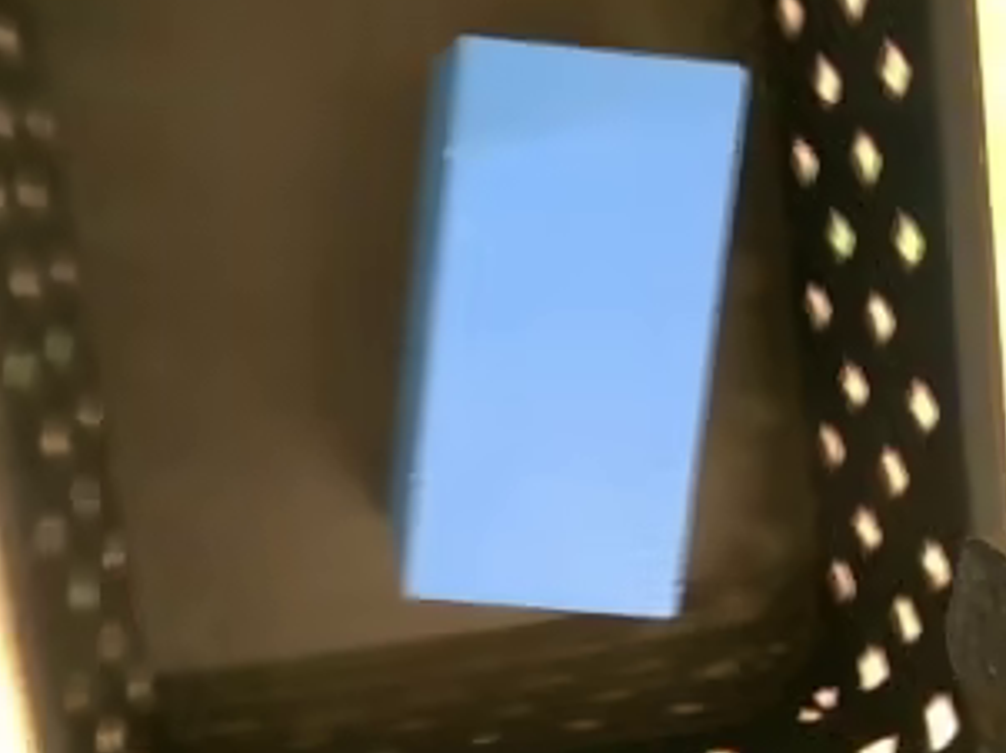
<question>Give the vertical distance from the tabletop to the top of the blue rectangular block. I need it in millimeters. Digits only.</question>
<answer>46</answer>
